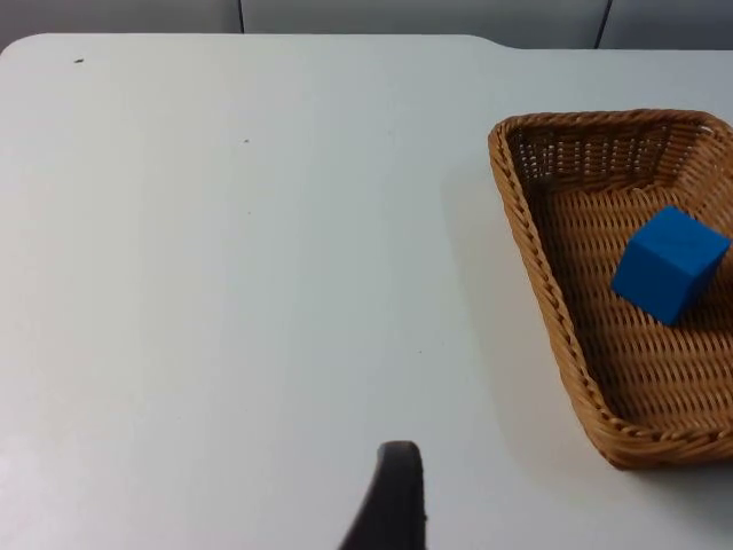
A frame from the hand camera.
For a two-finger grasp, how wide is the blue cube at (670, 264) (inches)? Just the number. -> 2.4
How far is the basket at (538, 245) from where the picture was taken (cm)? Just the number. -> 47.3
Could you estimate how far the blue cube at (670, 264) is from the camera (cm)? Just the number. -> 46.5
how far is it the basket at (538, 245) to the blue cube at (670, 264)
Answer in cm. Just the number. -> 8.5
